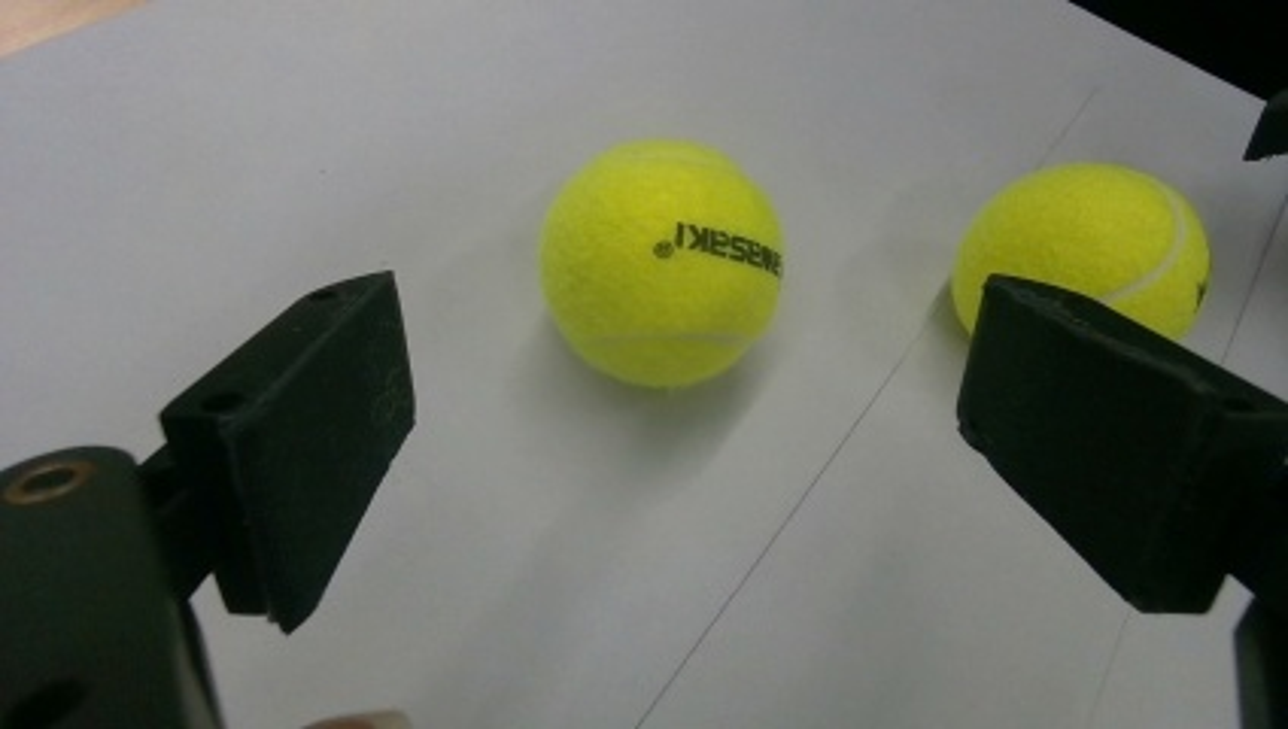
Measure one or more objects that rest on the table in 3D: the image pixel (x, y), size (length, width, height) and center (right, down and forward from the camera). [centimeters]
- yellow tennis ball: [663, 262], [5.9, 4.9, 6.4], [0.2, -1.8, 17.7] cm

